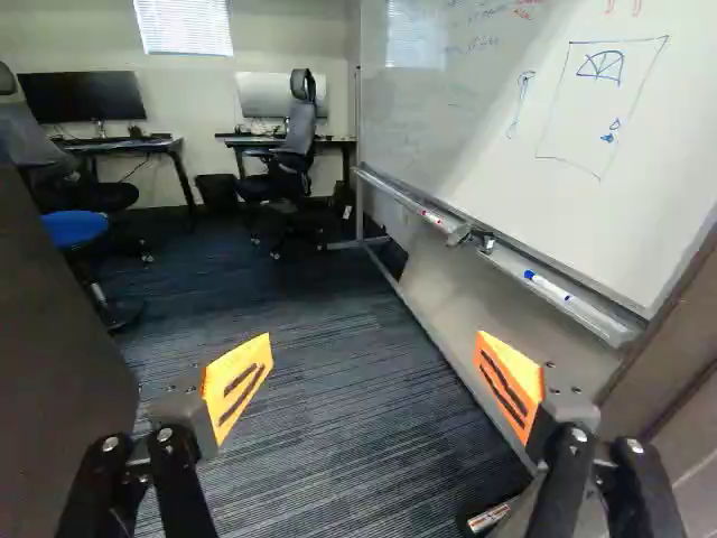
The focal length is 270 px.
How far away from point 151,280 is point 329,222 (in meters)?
1.566

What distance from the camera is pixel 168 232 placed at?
2.439 metres

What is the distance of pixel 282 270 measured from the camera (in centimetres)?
193.0

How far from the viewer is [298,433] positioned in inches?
38.49

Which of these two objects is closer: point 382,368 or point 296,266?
point 382,368

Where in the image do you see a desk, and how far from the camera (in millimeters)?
(112, 145), 2118 millimeters

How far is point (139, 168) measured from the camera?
258.0 cm

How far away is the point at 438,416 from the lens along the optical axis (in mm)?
1043

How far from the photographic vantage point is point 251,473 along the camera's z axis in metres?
0.865

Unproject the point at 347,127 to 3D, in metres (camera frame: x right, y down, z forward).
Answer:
(-0.231, -1.733, 3.024)

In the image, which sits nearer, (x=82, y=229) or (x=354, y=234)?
(x=82, y=229)

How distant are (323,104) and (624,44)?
282.1cm

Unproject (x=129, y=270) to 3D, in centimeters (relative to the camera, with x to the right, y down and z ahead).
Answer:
(-167.5, -6.7, 186.2)

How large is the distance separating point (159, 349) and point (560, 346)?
1659mm

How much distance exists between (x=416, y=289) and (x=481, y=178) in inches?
33.50

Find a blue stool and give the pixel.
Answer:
(74, 230)

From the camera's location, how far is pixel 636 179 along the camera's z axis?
46.6cm

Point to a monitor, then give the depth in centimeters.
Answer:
[81, 96], 205.7 centimeters

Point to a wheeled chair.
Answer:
(294, 145)

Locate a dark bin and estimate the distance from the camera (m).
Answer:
(216, 192), 2.698 m

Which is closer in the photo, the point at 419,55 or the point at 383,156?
the point at 419,55

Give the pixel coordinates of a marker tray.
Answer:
[597, 321]

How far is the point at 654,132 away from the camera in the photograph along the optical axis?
0.431 m
